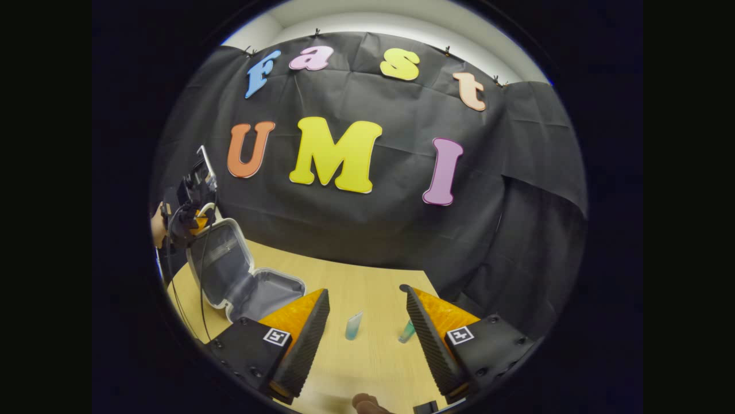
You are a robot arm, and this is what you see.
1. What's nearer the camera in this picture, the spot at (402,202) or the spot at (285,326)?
The spot at (285,326)
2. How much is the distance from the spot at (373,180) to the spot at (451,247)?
21 in
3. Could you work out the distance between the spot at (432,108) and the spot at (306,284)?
39 in
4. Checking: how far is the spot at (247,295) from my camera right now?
17 in
